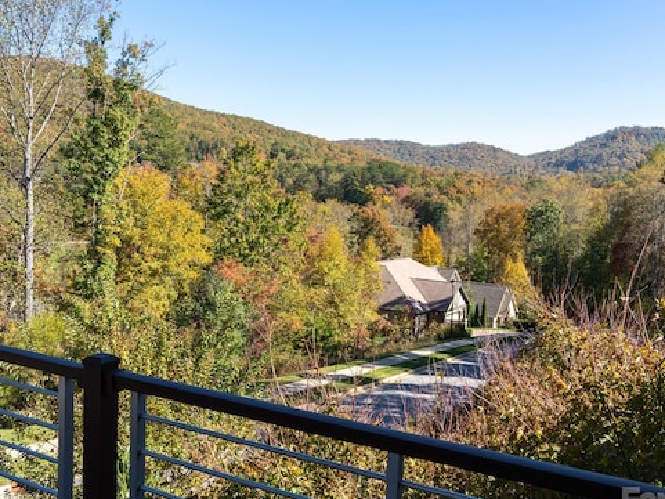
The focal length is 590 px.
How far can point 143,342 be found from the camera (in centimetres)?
682

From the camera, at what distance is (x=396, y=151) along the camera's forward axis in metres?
67.8

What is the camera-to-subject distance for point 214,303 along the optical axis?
750 inches

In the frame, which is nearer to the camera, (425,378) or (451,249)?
(425,378)

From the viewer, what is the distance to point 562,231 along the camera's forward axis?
36046mm

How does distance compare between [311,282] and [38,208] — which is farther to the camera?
[311,282]

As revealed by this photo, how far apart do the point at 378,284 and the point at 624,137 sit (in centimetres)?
3555

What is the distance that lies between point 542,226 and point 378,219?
11.0 m

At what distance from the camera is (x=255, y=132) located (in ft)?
141

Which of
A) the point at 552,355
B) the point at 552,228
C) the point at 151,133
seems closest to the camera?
the point at 552,355

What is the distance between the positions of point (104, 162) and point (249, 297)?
7500 millimetres

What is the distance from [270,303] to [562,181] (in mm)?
32827

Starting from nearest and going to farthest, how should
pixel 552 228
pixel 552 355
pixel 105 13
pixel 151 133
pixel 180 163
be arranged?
pixel 552 355
pixel 105 13
pixel 151 133
pixel 180 163
pixel 552 228

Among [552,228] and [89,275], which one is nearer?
[89,275]

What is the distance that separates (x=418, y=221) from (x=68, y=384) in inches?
1933

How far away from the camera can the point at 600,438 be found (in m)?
3.52

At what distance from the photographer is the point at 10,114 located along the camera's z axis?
15.7 meters

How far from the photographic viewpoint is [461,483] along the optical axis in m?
3.85

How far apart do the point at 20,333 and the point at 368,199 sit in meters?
35.4

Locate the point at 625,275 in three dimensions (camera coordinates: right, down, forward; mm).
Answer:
(10862, 964, 22175)

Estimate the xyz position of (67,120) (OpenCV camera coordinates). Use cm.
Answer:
(-758, -367, 1670)

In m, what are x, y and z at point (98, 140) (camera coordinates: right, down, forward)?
(-7.09, -3.32, 17.78)

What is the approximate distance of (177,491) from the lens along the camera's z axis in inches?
185
